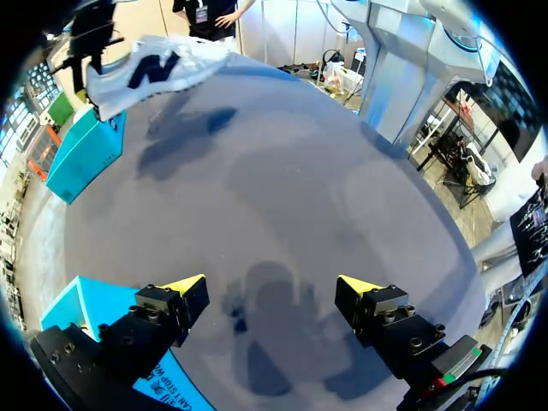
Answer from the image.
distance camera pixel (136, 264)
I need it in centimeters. 25.4cm
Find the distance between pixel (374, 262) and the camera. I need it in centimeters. 25.7cm
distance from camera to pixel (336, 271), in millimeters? 253mm
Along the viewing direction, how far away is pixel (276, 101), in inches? 17.6in
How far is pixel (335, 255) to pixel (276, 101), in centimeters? 42.7cm
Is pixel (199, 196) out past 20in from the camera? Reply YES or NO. NO
